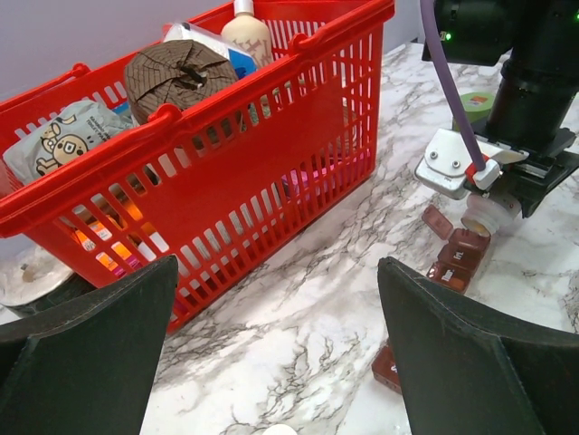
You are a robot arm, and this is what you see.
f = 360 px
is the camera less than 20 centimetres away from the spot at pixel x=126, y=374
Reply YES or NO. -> YES
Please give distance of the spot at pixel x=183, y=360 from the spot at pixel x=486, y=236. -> about 36.3 centimetres
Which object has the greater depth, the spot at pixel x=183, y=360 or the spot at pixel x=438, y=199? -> the spot at pixel x=438, y=199
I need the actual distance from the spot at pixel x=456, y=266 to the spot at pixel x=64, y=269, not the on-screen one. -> about 43.1 centimetres
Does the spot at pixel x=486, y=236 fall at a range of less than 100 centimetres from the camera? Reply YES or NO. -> YES
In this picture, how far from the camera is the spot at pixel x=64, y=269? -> about 39.8 centimetres
